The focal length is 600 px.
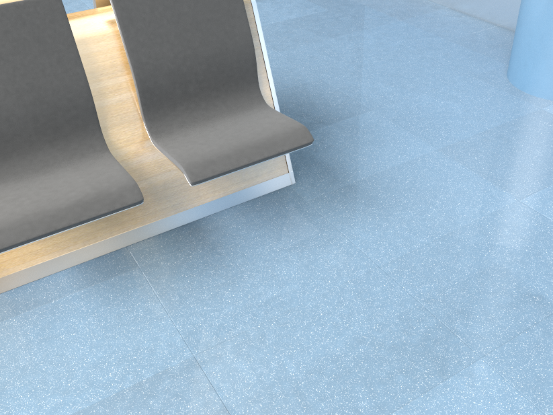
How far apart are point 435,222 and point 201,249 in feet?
3.04

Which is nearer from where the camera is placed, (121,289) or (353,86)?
(121,289)

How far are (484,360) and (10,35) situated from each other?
5.96 feet

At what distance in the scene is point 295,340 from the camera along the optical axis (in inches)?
75.3

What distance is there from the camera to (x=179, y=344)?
1.92 meters

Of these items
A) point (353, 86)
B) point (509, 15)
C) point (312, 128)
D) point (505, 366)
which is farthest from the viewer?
point (509, 15)

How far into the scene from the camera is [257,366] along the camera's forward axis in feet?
6.02

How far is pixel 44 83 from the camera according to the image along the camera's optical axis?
2.01 meters

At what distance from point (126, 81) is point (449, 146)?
1.52 meters

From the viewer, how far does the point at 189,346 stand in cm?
191

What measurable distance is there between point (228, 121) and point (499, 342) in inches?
49.1

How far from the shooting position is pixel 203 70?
2.27 metres

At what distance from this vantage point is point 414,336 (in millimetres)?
1899

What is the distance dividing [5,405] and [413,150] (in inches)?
77.4

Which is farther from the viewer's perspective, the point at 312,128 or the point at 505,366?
the point at 312,128

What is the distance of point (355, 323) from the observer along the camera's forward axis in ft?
6.42

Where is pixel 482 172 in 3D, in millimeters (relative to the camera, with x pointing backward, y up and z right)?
(-2630, 156, 921)

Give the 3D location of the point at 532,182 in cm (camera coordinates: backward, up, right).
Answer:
(-255, 11, 111)

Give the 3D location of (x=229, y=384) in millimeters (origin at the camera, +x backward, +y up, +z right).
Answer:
(-1787, -525, -139)

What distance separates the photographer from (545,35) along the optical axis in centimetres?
302

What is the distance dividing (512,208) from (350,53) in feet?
5.77

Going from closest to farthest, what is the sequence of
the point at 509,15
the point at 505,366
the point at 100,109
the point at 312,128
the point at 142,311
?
the point at 505,366
the point at 142,311
the point at 100,109
the point at 312,128
the point at 509,15

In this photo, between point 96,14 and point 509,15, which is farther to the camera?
point 509,15
